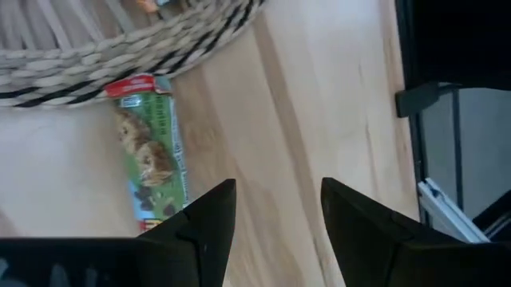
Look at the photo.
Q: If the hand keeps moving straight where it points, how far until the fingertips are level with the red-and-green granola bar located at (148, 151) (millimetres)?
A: That'd be 40 mm.
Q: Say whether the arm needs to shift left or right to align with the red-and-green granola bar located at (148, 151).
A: Going by the photo, left.
